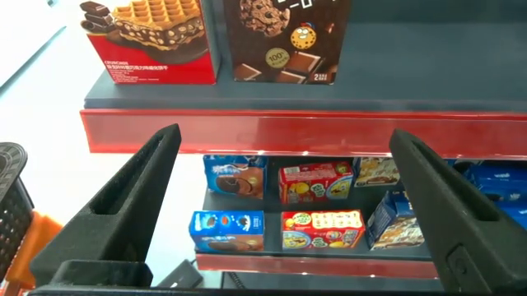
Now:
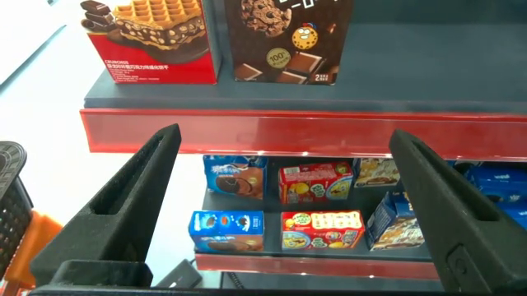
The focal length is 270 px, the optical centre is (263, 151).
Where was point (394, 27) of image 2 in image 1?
[393, 26]
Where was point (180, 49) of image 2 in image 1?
[179, 50]
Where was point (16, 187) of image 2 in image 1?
[16, 188]
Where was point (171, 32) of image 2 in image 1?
[170, 32]
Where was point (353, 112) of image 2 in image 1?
[352, 111]
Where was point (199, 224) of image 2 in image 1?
[200, 224]
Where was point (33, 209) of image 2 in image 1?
[34, 209]
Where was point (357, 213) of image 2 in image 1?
[358, 212]
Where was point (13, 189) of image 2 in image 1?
[14, 190]
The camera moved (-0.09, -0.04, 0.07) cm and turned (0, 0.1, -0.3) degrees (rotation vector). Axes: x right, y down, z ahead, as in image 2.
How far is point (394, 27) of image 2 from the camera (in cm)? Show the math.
In image 1: (393, 26)
Lens distortion: small
Corrected for the turn = (393, 26) rotated by (0, -0.1, 0.3) degrees = (393, 27)
Shift in x = 393 - 394 = -1 px, too small to triangulate
Estimated depth ≈ 29.4 cm
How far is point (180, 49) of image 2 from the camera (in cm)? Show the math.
In image 1: (179, 50)
Lens distortion: small
Corrected for the turn = (179, 50) rotated by (0, -0.1, 0.3) degrees = (179, 50)
Shift in x = 179 - 180 = -1 px, too small to triangulate
Estimated depth ≈ 21.4 cm
